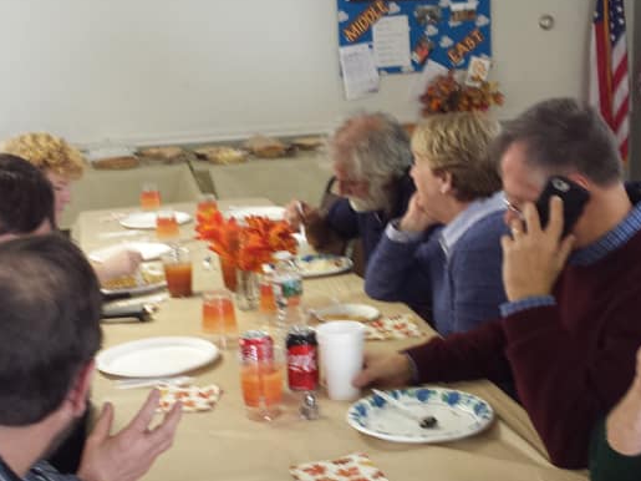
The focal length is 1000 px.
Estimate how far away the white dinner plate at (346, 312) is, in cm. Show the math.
Opposite edges: (310, 312), (380, 313)
Physical span ≈ 18.1 cm
Apparent span = √((380 - 310)² + (313 - 312)²) = 70 px
Depth = focal length · physical span / apparent span = 1000 · 18.1 / 70 = 258.6 cm
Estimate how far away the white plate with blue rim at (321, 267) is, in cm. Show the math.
Opposite edges: (297, 268), (351, 261)
Physical span ≈ 17.4 cm
Apparent span = √((351 - 297)² + (268 - 261)²) = 54 px
Depth = focal length · physical span / apparent span = 1000 · 17.4 / 54 = 322.2 cm
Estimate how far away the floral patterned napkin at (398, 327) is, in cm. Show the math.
Opposite edges: (366, 337), (424, 331)
Physical span ≈ 14.1 cm
Apparent span = √((424 - 366)² + (337 - 331)²) = 58 px
Depth = focal length · physical span / apparent span = 1000 · 14.1 / 58 = 243.1 cm
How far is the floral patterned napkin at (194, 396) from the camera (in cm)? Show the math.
Opposite edges: (160, 398), (220, 398)
Physical span ≈ 12.0 cm
Apparent span = 220 - 160 = 60 px
Depth = focal length · physical span / apparent span = 1000 · 12.0 / 60 = 200.0 cm
